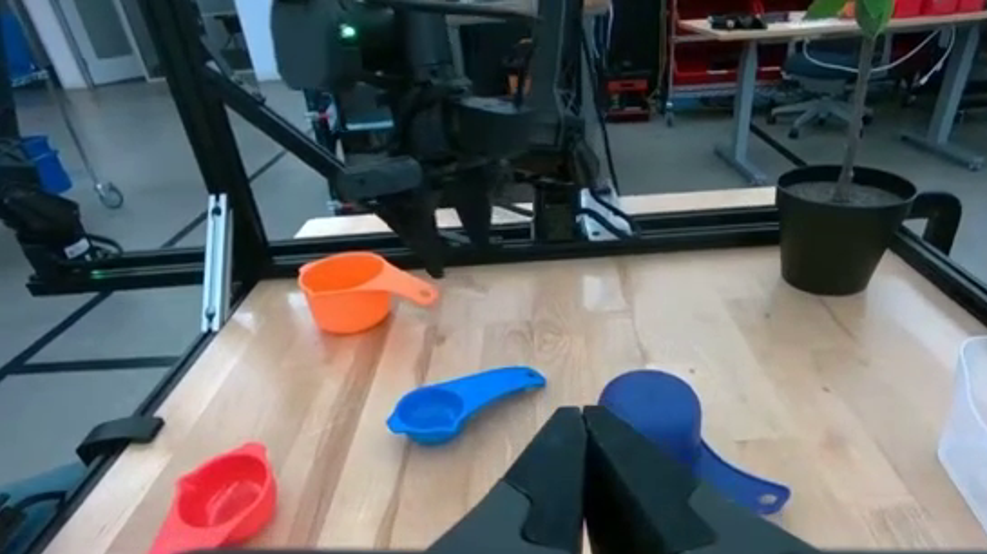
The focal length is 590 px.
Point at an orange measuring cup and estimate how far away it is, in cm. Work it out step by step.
Pixel: (350, 281)
Opposite edges: (310, 305), (406, 273)
Apparent size = sqrt((406 - 310)^2 + (305 - 273)^2) = 101 px
True size: about 9.3 cm
Distance from the camera = focal length * true size / apparent size = 590 * 9.3 / 101 = 54.3 cm
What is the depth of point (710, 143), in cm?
346.6
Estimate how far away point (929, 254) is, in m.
0.56
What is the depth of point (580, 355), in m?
0.50
